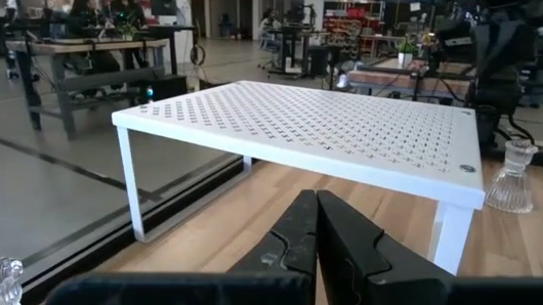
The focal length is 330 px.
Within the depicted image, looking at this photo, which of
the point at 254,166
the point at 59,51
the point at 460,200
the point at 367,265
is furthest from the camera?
the point at 59,51

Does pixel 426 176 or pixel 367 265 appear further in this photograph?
pixel 426 176

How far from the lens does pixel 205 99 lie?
1.268ft

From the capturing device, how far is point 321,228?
86 millimetres

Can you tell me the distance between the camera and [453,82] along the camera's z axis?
1541 mm

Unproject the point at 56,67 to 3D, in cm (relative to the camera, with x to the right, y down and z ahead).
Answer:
(-184.7, -73.8, 292.4)

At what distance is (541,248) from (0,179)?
2872mm

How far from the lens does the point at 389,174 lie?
22.1cm

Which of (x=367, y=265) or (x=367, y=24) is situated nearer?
(x=367, y=265)

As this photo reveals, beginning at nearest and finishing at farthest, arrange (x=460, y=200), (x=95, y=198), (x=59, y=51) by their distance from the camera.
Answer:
(x=460, y=200)
(x=95, y=198)
(x=59, y=51)

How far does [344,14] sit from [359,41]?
355 mm

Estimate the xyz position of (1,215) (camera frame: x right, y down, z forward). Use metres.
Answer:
(-1.513, 0.354, 1.911)

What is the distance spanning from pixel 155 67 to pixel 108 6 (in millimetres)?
690

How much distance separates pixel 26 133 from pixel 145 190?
1875mm

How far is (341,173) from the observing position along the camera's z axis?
0.24 m

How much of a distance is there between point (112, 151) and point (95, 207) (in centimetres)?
89.7

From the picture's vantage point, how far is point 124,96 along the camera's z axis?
3.64 meters

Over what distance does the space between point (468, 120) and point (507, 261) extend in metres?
0.18

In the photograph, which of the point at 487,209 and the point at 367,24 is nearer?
the point at 487,209

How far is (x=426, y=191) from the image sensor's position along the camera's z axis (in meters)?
0.21

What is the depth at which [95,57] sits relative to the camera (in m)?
3.23

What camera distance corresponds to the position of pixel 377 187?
0.53 m

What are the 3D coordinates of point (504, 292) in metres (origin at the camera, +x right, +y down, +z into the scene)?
(0.025, 0.015, 0.034)
